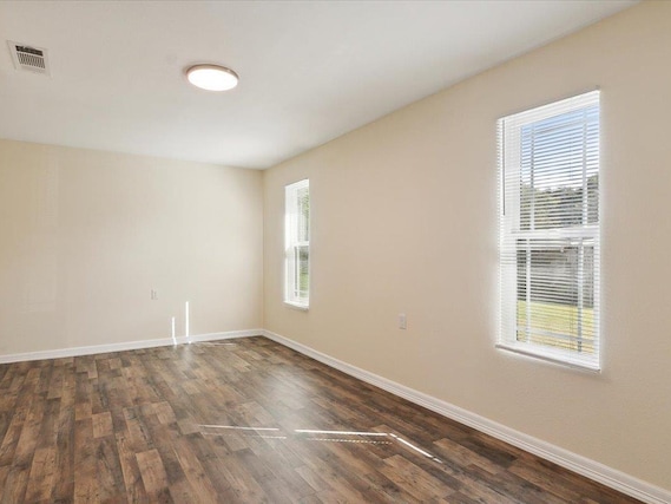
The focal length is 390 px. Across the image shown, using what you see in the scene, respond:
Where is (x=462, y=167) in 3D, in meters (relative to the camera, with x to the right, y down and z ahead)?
(0.93, -0.62, 2.92)

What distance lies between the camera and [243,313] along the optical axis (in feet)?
19.2

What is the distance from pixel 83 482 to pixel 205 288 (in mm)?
3565

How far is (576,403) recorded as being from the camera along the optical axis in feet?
7.48

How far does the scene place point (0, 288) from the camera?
4226 mm

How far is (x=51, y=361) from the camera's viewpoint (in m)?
4.36

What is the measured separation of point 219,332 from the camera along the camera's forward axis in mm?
5617

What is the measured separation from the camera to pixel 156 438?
2583 millimetres

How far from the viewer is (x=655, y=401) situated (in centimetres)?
200

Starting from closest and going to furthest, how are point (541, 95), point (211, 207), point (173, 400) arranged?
point (541, 95)
point (173, 400)
point (211, 207)

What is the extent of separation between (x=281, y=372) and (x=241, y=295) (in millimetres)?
2027

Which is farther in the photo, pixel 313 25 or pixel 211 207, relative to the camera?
pixel 211 207

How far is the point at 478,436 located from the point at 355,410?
910 millimetres

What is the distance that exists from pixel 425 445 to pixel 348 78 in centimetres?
257

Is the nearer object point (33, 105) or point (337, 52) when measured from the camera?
point (337, 52)

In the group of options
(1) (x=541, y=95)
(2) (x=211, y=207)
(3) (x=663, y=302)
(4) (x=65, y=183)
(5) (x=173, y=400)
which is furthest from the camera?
(2) (x=211, y=207)

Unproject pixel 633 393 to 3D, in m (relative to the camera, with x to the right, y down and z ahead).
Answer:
(1.51, 0.72, 2.06)

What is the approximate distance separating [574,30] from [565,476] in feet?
8.19

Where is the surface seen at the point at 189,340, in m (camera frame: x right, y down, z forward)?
(-2.04, 1.23, 5.35)

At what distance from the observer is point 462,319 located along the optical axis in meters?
2.91

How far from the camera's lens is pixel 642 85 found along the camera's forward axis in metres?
2.06

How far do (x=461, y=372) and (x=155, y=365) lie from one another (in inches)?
128

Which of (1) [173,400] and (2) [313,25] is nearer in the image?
(2) [313,25]
